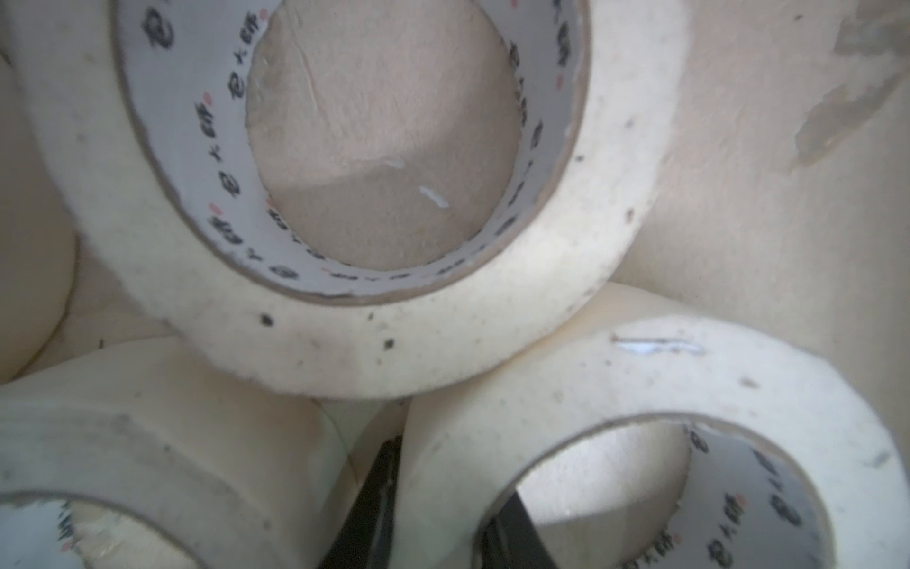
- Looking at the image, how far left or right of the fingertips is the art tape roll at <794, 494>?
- 3.0 in right
